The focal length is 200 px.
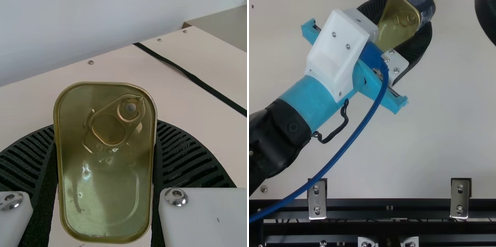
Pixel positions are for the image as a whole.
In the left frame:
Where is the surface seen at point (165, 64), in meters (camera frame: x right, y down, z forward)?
(0.105, -0.148, 0.503)

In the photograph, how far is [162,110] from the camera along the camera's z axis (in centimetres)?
39.7

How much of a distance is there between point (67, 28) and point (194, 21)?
1.713 feet

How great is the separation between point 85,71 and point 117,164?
0.367 m

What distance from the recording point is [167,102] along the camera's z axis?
0.413 m

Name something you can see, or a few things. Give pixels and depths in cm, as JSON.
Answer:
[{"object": "can", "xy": [105, 164], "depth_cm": 11.3}]

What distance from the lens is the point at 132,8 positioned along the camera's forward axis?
1.756ft

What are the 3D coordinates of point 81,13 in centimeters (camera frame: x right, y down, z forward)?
(-9.6, -24.9, 44.5)

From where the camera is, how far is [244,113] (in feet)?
1.406

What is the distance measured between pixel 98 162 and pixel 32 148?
0.114ft

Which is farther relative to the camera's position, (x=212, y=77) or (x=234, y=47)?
(x=234, y=47)

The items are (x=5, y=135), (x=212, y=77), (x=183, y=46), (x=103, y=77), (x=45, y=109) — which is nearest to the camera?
(x=5, y=135)

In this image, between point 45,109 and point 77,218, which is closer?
point 77,218

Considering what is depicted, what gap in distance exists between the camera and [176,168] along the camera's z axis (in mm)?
92

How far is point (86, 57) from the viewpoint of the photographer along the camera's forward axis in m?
0.530

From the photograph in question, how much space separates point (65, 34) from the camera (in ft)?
1.484

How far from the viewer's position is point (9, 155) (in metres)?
0.094

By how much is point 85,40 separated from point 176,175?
1.596 feet
